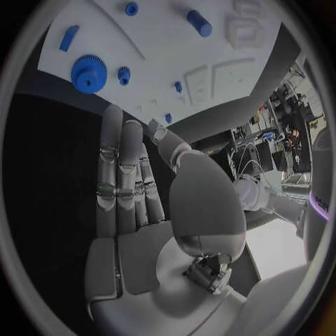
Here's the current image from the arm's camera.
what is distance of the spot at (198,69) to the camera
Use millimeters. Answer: That's 143 mm.
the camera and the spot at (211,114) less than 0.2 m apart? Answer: nope
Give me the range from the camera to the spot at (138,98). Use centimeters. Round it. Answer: I'd estimate 19 cm.
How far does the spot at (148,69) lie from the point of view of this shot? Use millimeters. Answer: Its depth is about 131 mm.
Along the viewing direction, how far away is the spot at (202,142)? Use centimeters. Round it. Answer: I'd estimate 128 cm.
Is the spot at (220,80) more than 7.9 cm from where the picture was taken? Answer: yep
